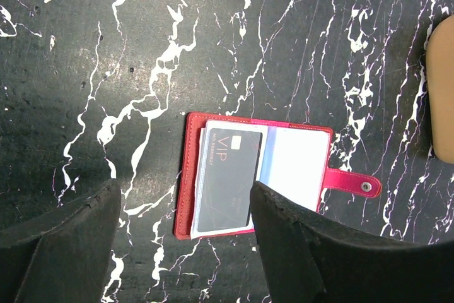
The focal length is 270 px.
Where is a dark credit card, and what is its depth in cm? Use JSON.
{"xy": [231, 163], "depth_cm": 22.3}
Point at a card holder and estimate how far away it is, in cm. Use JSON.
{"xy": [355, 183], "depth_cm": 27.1}
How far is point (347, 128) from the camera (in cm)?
28.6
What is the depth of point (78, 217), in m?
0.094
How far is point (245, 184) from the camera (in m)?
0.233
